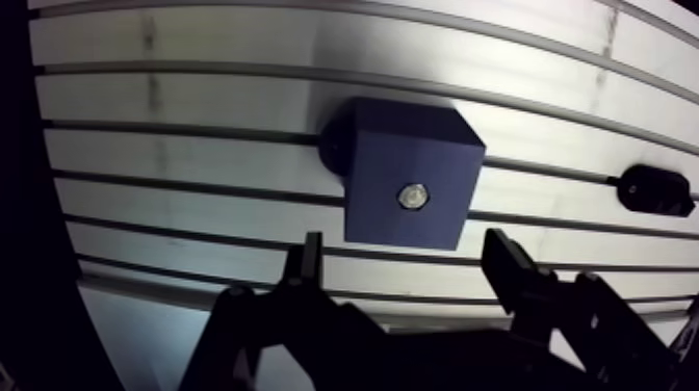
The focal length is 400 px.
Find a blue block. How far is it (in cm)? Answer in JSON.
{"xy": [400, 156], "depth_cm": 22.0}
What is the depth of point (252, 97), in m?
0.275
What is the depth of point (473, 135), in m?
0.228
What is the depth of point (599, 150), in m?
0.285
